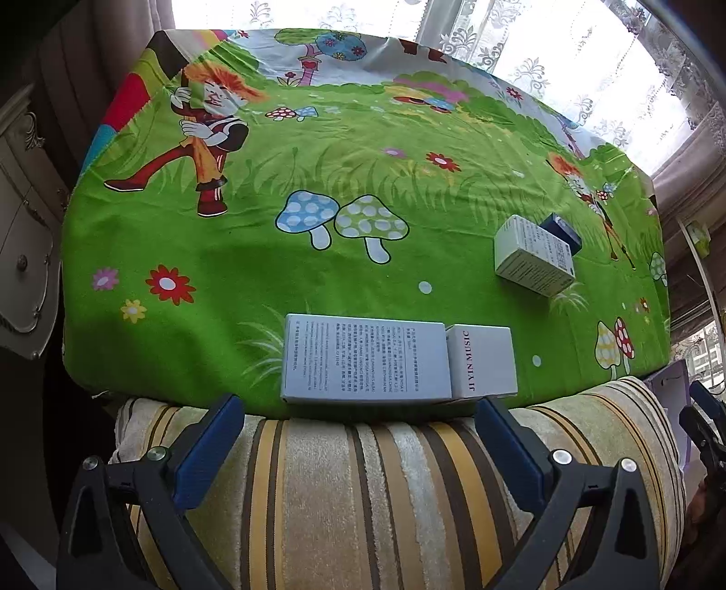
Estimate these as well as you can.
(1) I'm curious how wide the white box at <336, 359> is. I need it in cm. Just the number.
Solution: 4.1
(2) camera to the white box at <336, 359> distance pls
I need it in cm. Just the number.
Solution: 13.0
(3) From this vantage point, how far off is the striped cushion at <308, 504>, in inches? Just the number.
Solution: 3.6
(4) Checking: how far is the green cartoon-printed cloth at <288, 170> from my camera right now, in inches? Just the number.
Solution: 8.9
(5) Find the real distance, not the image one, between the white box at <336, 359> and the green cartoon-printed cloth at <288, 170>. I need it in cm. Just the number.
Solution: 18.7
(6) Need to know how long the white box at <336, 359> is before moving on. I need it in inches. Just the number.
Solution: 3.2
